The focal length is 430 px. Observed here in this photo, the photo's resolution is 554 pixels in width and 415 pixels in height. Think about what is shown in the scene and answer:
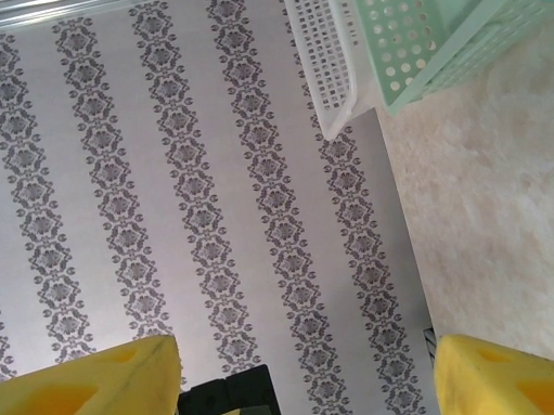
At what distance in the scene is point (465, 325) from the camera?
0.57 m

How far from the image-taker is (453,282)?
22.25 inches

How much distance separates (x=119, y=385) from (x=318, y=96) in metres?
0.63

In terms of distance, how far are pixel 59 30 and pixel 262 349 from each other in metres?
0.67

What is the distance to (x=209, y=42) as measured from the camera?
76.6 centimetres

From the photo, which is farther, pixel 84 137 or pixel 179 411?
pixel 84 137

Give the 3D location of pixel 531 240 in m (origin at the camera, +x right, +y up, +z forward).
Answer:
(0.223, -0.029, 0.358)

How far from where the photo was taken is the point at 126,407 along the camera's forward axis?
72mm

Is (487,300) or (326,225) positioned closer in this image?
(487,300)

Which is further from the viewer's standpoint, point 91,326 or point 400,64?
point 91,326

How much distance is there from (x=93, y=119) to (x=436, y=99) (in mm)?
583

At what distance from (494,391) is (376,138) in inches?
29.05

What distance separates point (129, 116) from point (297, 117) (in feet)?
0.98

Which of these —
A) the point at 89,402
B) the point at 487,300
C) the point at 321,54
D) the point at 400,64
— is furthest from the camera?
the point at 321,54

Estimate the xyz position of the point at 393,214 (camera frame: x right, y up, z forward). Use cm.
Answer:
(21.3, -1.2, 77.2)

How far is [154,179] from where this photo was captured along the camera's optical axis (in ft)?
2.52

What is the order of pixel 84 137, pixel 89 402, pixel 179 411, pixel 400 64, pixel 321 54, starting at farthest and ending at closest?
pixel 84 137 → pixel 321 54 → pixel 400 64 → pixel 179 411 → pixel 89 402

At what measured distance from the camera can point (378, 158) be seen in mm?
771

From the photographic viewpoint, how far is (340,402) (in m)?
0.78

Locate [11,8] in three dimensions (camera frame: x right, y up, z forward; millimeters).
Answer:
(-446, 336, 731)

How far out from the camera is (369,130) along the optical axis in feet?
2.53

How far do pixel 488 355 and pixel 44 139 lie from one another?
0.83 metres

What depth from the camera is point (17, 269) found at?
76.5cm
